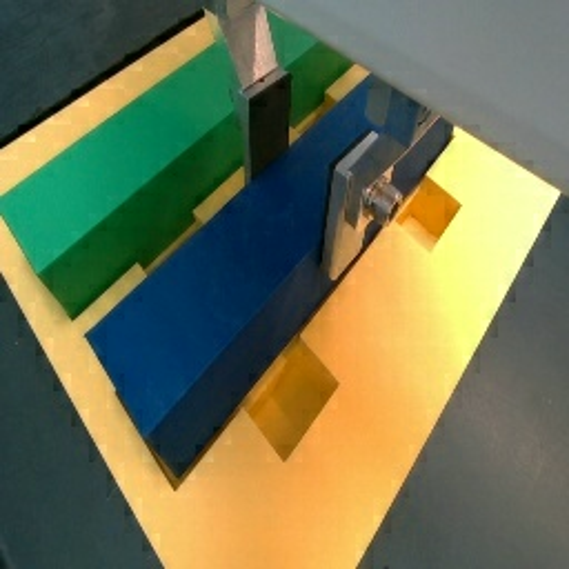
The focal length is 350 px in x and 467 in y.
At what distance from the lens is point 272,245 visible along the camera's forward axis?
0.422 ft

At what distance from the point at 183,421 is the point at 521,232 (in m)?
0.174

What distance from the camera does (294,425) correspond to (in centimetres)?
16.0

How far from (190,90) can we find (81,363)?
10.7 centimetres

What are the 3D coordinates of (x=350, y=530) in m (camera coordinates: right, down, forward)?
(0.025, 0.063, 0.120)

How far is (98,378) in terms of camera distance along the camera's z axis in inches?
5.54

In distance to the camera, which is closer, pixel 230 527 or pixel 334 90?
pixel 230 527

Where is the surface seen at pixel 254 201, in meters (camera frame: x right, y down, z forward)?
(-0.009, -0.026, 0.138)

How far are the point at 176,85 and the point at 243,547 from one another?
0.155 m

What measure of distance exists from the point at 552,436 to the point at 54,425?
268mm

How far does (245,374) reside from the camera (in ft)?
0.420

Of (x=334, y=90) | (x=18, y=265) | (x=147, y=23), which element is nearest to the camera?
(x=18, y=265)

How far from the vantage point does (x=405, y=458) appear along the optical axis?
13.0 cm

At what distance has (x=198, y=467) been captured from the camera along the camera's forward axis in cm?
12.8

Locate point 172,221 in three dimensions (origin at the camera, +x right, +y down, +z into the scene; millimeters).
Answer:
(-51, -24, 169)

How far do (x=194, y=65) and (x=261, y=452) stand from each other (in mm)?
144

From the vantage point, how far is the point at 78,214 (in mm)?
138

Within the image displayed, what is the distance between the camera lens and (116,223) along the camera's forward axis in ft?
0.473

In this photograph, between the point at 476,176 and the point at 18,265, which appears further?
the point at 476,176

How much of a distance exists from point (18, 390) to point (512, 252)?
26.5cm

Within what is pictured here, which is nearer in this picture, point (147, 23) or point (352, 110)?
point (352, 110)

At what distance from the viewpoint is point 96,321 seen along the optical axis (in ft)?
0.493

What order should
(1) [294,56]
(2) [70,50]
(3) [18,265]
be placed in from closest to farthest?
1. (3) [18,265]
2. (1) [294,56]
3. (2) [70,50]
